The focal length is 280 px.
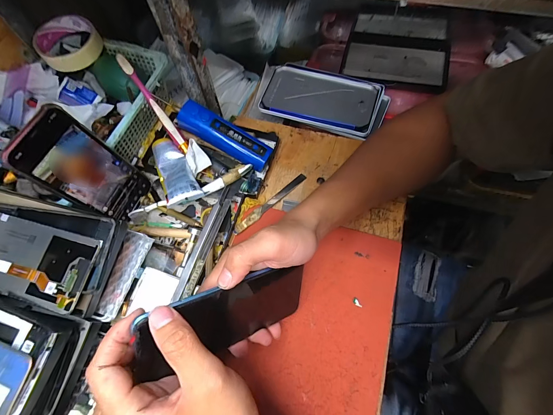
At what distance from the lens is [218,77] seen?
1.867 ft

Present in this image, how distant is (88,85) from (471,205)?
2.308 ft

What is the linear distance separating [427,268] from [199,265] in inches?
15.45

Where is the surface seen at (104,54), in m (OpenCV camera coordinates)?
(-0.255, -0.227, 0.413)

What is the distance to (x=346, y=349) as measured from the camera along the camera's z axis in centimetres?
30.1

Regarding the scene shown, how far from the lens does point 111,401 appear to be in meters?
0.174

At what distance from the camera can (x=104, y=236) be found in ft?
0.922

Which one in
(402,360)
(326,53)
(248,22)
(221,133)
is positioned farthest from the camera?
(248,22)

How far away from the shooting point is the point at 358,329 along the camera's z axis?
30.8 centimetres

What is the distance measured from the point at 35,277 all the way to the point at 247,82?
1.666 ft

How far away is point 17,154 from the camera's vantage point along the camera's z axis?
0.260 m

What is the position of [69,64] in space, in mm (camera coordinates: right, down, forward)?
(-292, -202, 394)

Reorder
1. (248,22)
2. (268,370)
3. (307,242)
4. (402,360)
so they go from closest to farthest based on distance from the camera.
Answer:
(307,242) < (268,370) < (402,360) < (248,22)

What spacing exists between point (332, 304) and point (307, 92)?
0.333 m

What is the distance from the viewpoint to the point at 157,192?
0.386m

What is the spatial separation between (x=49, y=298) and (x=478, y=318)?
0.490 metres

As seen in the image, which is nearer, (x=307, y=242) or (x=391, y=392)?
(x=307, y=242)

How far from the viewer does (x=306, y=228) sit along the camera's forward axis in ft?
0.853

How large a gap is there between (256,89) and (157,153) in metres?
0.280

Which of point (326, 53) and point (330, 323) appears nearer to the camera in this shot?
point (330, 323)

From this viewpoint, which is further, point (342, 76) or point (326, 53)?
point (326, 53)

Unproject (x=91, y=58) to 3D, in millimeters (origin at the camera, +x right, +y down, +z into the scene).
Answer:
(-265, -214, 399)

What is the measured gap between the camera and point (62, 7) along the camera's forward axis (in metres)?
0.728
